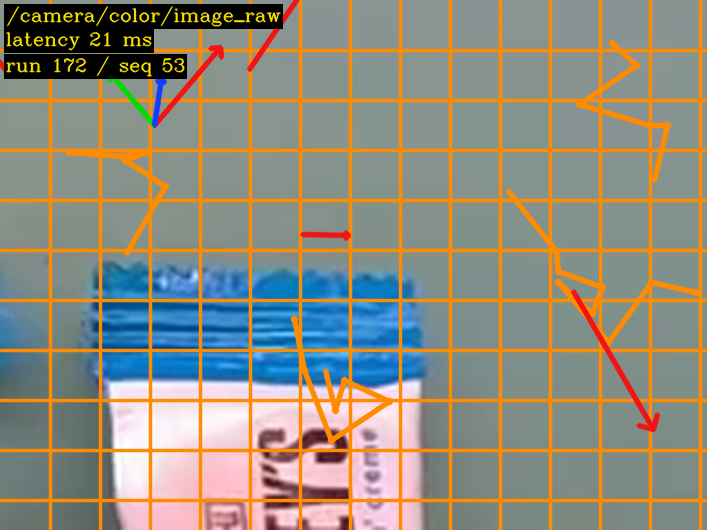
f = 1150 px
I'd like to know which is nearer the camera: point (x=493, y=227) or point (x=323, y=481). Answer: Point (x=323, y=481) is nearer.
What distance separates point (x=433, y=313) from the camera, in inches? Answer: The camera is 5.2 inches from point (x=433, y=313).
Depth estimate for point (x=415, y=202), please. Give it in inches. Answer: I'd estimate 5.5 inches.
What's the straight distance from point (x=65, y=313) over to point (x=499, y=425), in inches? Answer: Roughly 1.9 inches in a straight line.
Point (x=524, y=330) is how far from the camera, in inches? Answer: Roughly 5.3 inches from the viewpoint.
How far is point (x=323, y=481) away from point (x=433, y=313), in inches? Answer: Estimated: 1.4 inches.
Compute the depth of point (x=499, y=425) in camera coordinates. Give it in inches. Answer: Looks like 5.0 inches.
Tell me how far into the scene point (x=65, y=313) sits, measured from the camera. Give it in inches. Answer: The camera is 4.9 inches from point (x=65, y=313).
